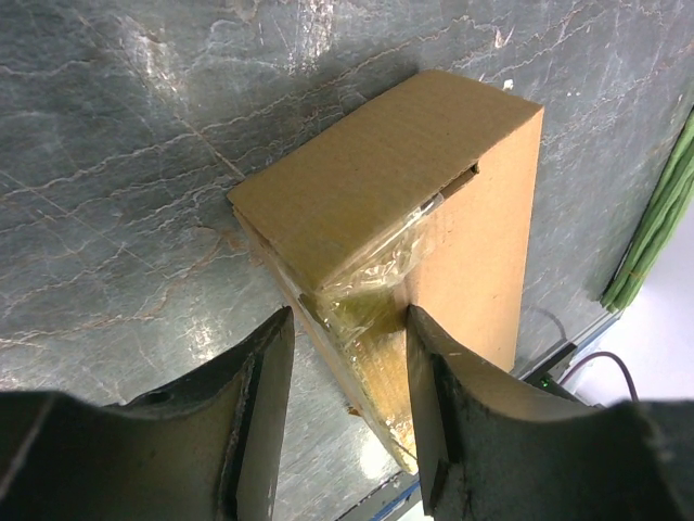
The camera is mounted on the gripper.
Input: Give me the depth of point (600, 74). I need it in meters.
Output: approx. 0.250 m
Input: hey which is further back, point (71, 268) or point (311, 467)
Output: point (311, 467)
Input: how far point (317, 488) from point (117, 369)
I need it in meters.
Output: approx. 0.211 m
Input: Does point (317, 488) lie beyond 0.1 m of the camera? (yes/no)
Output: yes
